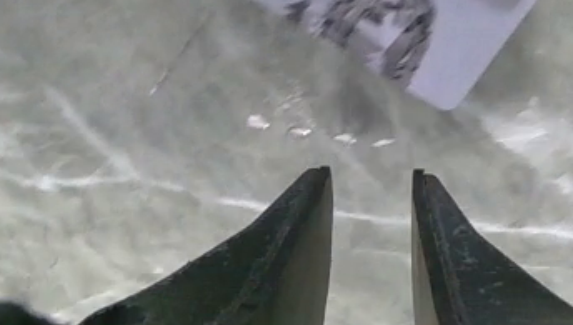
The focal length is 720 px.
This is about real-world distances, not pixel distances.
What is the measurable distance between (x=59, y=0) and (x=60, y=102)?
0.025 metres

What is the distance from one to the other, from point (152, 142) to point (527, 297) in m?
0.115

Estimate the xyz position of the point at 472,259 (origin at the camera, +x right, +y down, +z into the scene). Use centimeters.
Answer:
(2.5, 1.3, 9.4)

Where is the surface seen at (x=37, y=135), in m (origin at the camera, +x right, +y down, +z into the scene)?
(-0.059, -0.007, 0.184)

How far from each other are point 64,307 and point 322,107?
0.322 feet

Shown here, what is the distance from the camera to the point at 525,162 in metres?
0.161

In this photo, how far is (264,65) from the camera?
162 millimetres

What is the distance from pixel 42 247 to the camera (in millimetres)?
203

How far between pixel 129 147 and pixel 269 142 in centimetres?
3.4

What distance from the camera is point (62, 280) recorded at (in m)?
0.207

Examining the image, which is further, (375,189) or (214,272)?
(375,189)

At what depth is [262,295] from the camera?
0.086 m

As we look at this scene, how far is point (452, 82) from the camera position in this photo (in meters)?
0.155

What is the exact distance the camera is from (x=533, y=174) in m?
0.162

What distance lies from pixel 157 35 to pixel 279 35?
27 mm

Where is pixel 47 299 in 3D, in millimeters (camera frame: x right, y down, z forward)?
(-64, 37, 212)

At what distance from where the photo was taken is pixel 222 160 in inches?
6.98

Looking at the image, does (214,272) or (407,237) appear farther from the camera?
(407,237)

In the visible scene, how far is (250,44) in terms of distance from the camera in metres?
0.160
